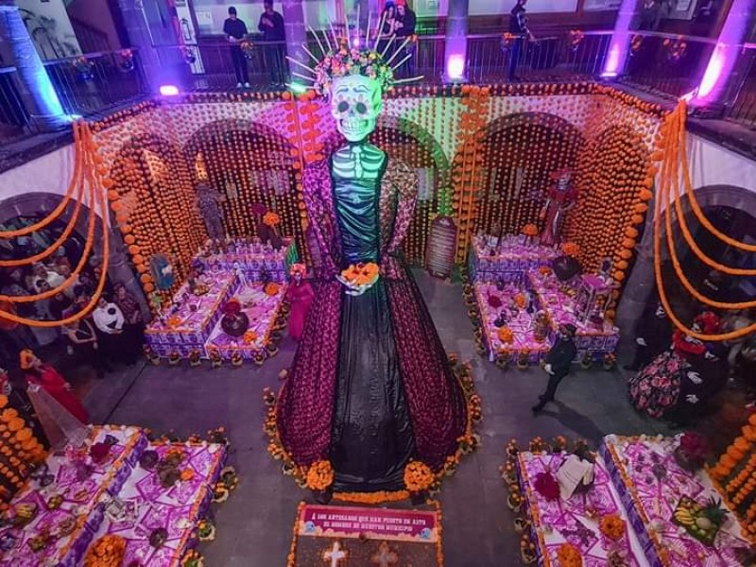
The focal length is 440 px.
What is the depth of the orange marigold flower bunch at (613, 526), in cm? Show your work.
Endpoints: (612, 513), (612, 540)
Real size ≈ 28.5 cm
Apparent size = 540 − 513 = 27 px
Depth = focal length × real size / apparent size = 440 × 28.5 / 27 = 464.4 cm
